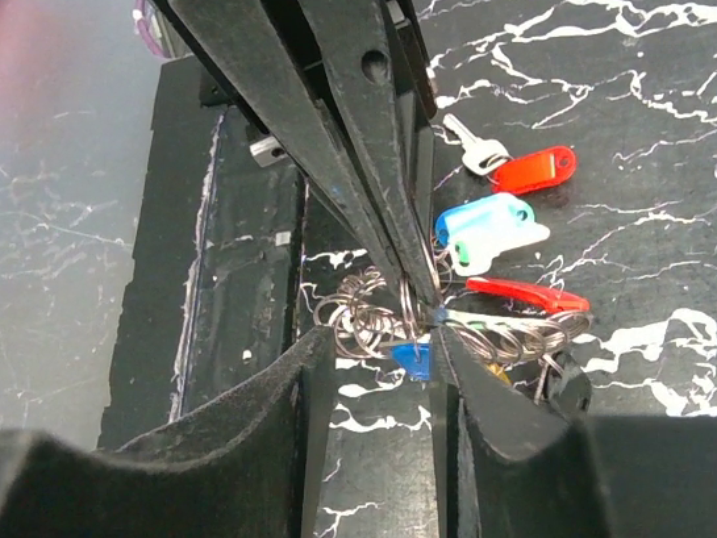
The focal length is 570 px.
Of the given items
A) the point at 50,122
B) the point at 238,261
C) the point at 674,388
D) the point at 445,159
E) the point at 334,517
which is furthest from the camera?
the point at 50,122

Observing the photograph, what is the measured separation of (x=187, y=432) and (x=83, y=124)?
46.0 cm

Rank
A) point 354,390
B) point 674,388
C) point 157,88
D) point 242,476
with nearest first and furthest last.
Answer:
point 242,476, point 674,388, point 354,390, point 157,88

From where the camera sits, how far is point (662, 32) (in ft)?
1.029

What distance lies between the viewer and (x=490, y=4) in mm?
367

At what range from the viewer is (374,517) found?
0.276 m

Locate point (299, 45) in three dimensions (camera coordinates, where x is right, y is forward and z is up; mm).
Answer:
(-17, 174, 67)

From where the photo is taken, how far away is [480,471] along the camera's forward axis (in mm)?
66

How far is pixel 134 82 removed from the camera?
46.9 centimetres

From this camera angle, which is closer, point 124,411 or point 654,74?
point 654,74

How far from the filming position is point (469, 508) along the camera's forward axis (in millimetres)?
78

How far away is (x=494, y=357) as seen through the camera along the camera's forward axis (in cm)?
18.6

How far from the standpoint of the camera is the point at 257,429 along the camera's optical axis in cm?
8.0

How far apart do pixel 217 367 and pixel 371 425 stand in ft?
0.343

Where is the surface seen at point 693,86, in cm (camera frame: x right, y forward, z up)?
(18.3, 29.5, 10.0)

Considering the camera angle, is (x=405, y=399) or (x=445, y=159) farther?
(x=445, y=159)

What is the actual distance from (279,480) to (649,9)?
35.0cm

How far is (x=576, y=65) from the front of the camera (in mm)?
326

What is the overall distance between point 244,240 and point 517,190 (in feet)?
0.570

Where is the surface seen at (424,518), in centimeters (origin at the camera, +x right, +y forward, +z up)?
(3.1, 26.7, -11.8)

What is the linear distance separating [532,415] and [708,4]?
33.4 cm

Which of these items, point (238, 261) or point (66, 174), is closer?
point (238, 261)

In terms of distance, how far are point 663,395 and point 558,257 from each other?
0.083m
